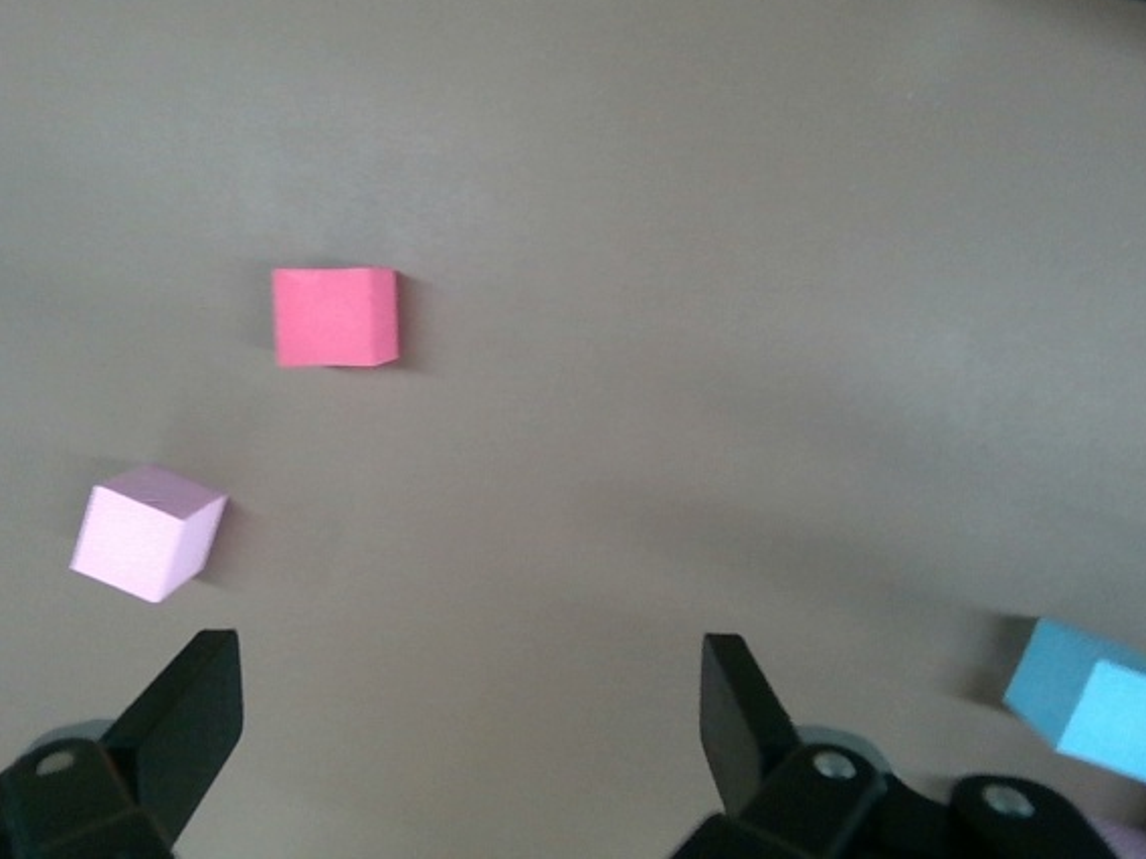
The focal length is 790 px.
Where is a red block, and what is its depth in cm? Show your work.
Pixel: (336, 314)
Endpoints: (276, 318), (397, 315)
Size in the image = sqrt((397 - 276)**2 + (318 - 315)**2) = 121 px
True size ~ 7.6 cm
Depth = focal length * true size / size in the image = 790 * 7.6 / 121 = 49.6 cm
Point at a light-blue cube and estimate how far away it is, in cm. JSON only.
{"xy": [1086, 692], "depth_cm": 45.4}
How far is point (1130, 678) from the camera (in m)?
0.45
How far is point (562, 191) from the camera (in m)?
0.51
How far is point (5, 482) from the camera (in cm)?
56.1
